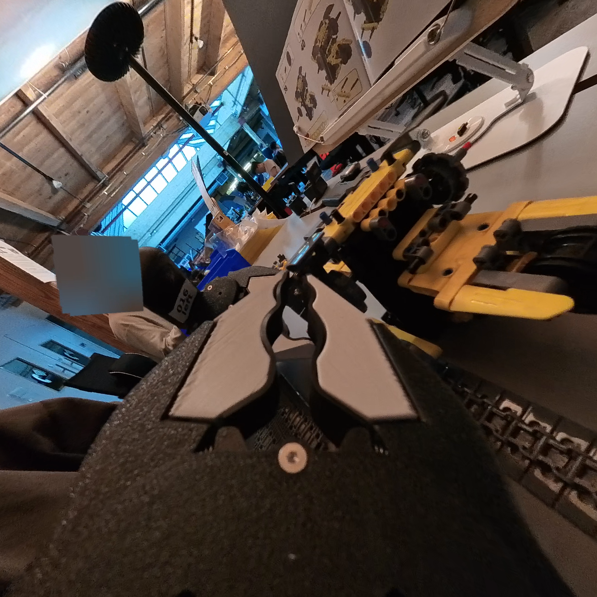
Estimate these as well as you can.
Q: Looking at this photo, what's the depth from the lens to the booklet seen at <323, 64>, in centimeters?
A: Approximately 31.0 cm.
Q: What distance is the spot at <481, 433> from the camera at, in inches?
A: Approximately 2.4 in.
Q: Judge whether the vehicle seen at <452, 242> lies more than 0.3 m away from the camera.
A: Nope.
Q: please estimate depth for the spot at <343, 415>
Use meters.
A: Approximately 0.068 m.
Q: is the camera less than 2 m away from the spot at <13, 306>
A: Nope.
